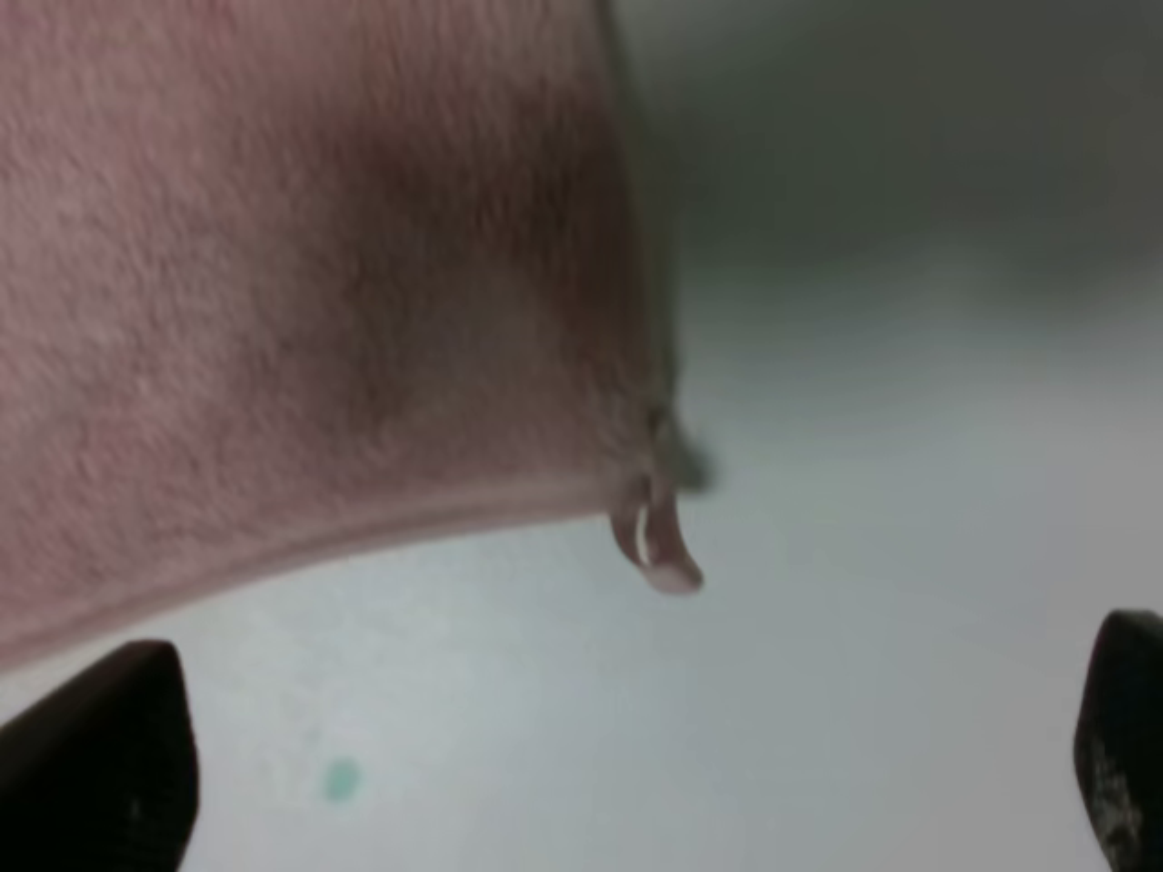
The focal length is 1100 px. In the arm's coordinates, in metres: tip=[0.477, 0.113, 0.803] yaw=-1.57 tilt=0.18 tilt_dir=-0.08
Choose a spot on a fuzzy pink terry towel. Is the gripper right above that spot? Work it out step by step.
Fuzzy pink terry towel: at (324, 300)
Where the gripper would land: (602, 532)
Error right in the image ≈ -0.044 m
Error up in the image ≈ 0.040 m
Image right, in the arm's axes = (cos(yaw), sin(yaw)) = (cos(-1.57), sin(-1.57)) = (0.001, -1.000)
Image up, in the arm's axes = (-sin(yaw), cos(yaw)) = (1.000, 0.001)
Move = error right × image right + error up × image up = -0.044 × (0.001, -1.000) + 0.040 × (1.000, 0.001) = (0.040, 0.044) m
Goal = tip + move = (0.477, 0.113) + (0.040, 0.044) = (0.517, 0.157) m
Distance to move = √(0.040² + 0.044²) = 0.059 m
Lined up (within 0.02 m)? 0.059 ≥ 0.02, so no
